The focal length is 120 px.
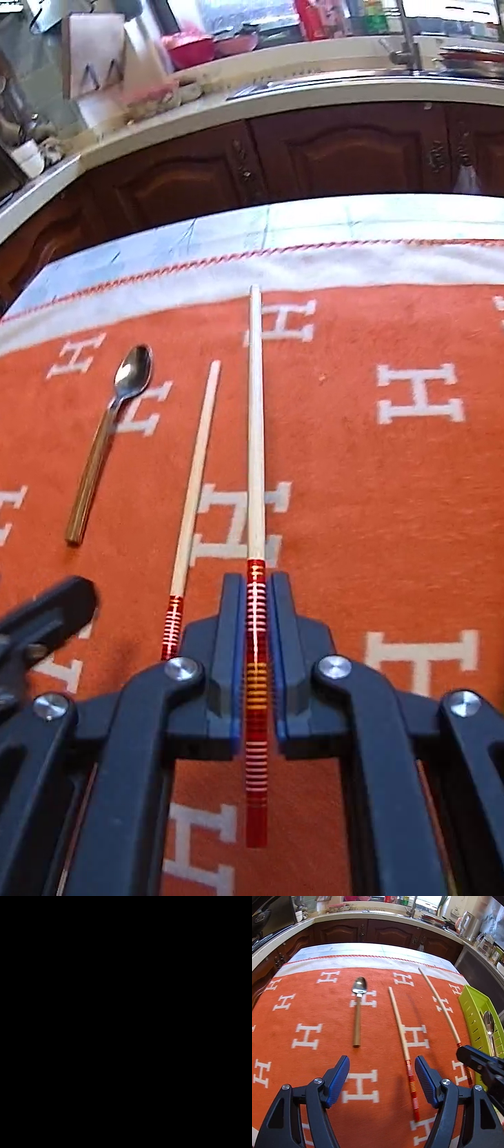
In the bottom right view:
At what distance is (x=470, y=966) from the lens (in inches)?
23.27

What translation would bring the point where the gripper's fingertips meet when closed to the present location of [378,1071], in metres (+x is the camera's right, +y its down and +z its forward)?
(-0.002, 0.025, 0.019)

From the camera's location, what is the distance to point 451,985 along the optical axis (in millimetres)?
296

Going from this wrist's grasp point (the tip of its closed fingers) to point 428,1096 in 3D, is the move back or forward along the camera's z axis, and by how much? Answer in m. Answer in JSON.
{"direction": "back", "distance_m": 0.058}

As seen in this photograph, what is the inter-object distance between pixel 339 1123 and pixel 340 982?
0.815 ft

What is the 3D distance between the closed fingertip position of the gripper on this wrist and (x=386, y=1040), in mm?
49

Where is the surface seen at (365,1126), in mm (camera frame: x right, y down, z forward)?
(-16, 128, 104)

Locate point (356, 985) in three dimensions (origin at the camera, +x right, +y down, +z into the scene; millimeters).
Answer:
(-42, -71, 222)

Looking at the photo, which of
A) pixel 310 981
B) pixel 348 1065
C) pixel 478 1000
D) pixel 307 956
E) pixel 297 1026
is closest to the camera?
pixel 348 1065

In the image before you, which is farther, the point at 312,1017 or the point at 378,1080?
the point at 312,1017

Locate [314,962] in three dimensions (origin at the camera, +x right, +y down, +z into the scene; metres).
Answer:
(-0.185, -0.173, 0.277)

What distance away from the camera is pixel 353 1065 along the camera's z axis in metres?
0.148

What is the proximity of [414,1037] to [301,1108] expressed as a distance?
0.660ft

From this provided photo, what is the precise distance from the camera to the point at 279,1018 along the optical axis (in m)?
0.169

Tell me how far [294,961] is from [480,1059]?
1.592 ft

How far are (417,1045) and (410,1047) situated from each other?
1.4 centimetres

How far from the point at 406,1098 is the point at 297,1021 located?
0.210 meters

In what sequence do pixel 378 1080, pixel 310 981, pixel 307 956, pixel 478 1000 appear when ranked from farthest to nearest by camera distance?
pixel 307 956, pixel 478 1000, pixel 310 981, pixel 378 1080

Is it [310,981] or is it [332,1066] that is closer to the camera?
[332,1066]

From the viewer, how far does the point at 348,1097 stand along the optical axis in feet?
0.406

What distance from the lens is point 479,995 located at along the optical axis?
24.3 cm

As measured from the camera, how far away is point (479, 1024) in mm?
171

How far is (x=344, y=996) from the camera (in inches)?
8.35

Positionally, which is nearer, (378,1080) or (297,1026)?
(378,1080)

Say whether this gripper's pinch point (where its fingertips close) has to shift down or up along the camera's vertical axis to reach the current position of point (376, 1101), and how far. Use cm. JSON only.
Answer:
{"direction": "down", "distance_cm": 5.8}

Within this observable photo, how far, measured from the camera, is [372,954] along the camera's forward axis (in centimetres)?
32.8

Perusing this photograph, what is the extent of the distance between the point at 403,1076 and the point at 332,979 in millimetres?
232
